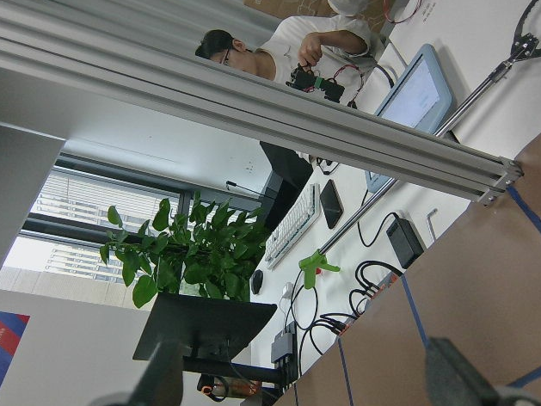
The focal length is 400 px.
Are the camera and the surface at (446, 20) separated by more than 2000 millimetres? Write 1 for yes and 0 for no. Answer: 0
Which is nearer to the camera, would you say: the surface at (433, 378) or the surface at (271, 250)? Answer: the surface at (433, 378)
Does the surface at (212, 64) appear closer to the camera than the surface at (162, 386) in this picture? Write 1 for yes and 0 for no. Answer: 0
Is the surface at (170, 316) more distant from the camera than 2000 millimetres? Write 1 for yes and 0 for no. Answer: 0
